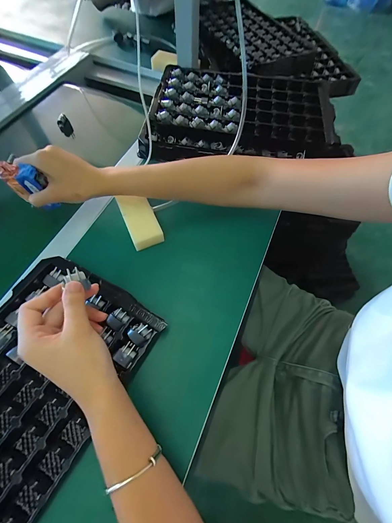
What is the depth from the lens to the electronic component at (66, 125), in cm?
54.2
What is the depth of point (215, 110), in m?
0.467
